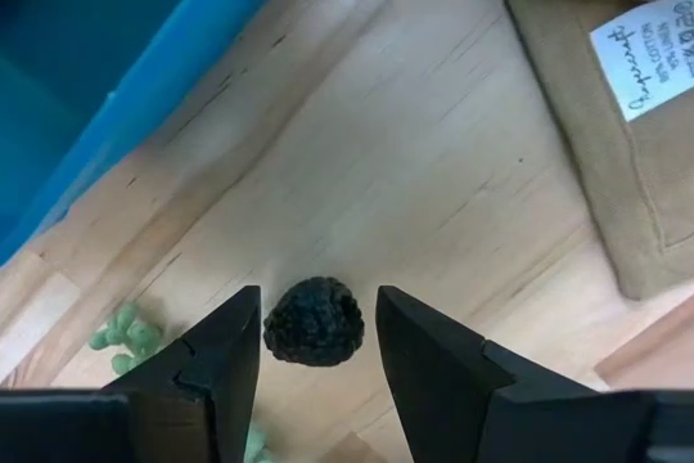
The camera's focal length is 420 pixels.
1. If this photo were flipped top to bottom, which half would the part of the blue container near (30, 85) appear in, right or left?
left
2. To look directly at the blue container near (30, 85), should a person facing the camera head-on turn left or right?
right
